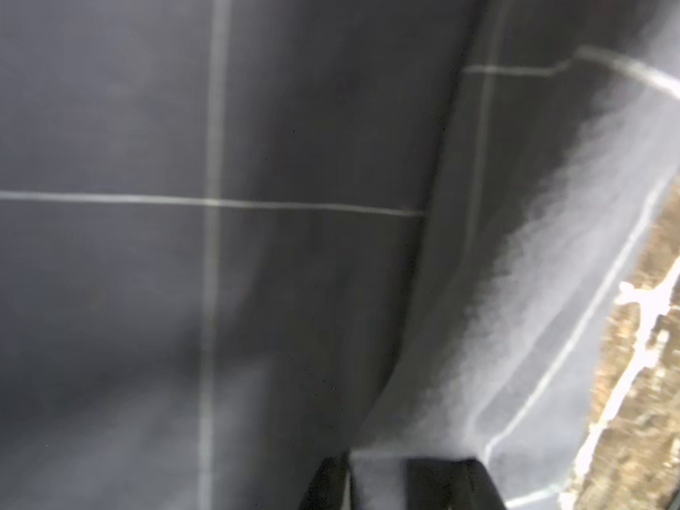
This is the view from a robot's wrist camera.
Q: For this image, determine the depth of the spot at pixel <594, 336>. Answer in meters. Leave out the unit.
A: 0.092
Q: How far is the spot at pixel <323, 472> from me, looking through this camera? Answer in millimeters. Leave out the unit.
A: 89
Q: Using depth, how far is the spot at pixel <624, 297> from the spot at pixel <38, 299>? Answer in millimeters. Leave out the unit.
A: 189
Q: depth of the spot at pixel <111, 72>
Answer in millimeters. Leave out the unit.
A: 90
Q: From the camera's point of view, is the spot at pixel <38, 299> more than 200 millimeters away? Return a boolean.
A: false
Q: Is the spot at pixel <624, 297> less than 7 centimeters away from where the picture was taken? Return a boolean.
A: false
